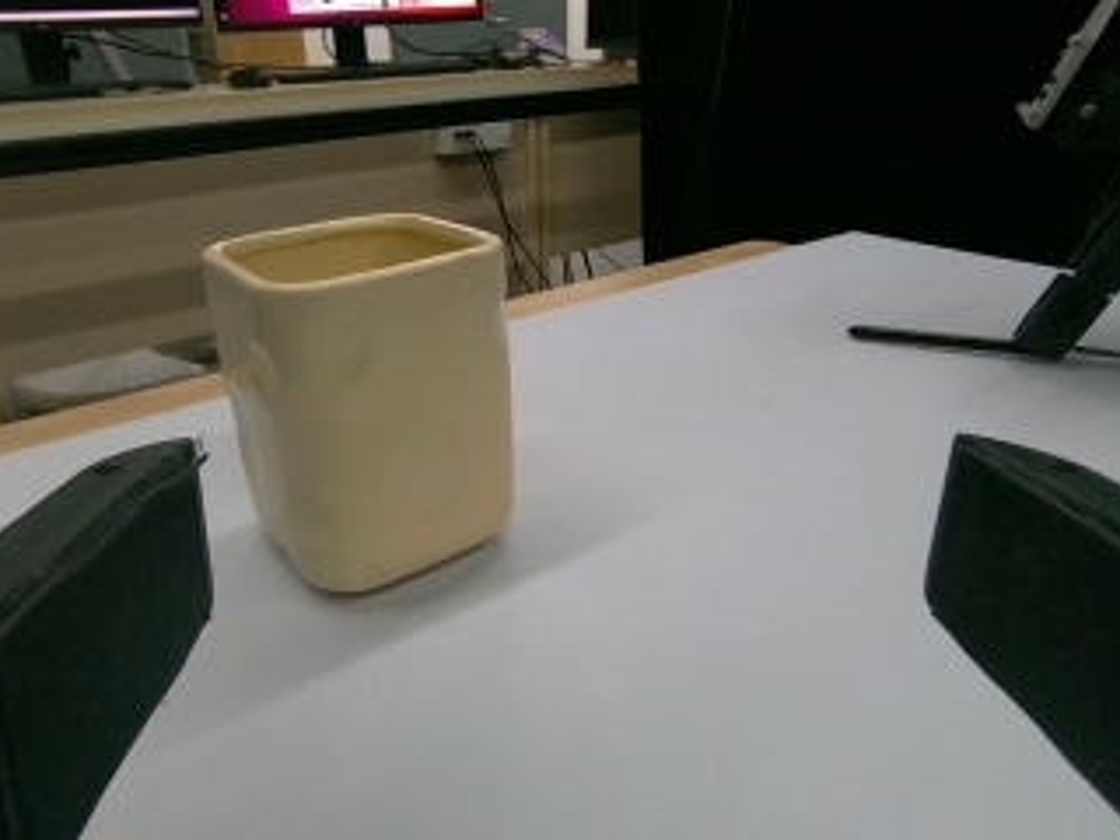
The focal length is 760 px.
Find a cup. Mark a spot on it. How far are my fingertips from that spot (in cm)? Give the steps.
Where the fingertips would meet: pixel (549, 469), depth ≈ 11.4 cm
Cup: pixel (355, 302), depth ≈ 21.1 cm
Ahead = object depth − fingertip depth = 21.1 − 11.4 = 9.7 cm
Right of the fingertips ≈ -4.5 cm
Down from the fingertips ≈ -4.0 cm
Total distance = √(ahead² + right² + down²) = √(9.7² + (-4.5)² + (-4.0)²) = 11.4 cm
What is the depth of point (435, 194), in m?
1.610
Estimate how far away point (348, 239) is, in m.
0.282
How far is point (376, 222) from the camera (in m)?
0.285
